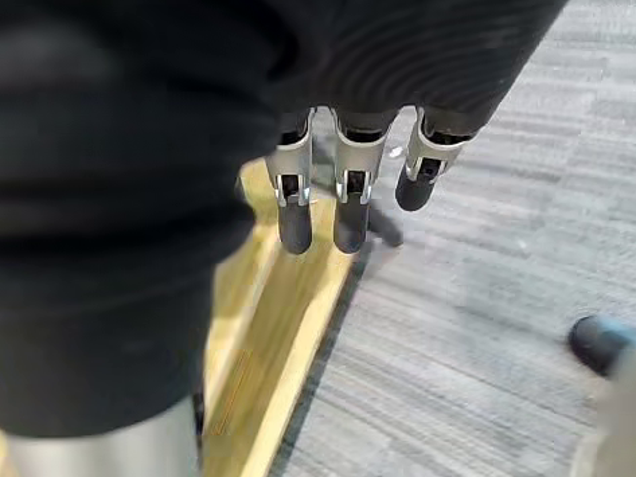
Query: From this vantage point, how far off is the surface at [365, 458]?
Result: 565 mm.
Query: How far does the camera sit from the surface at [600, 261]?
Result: 492 mm.
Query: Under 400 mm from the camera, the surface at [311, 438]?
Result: No.
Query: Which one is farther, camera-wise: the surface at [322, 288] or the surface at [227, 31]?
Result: The surface at [322, 288].
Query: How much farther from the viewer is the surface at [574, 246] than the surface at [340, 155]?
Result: 368 mm.
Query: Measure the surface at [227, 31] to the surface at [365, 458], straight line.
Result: 623 mm.
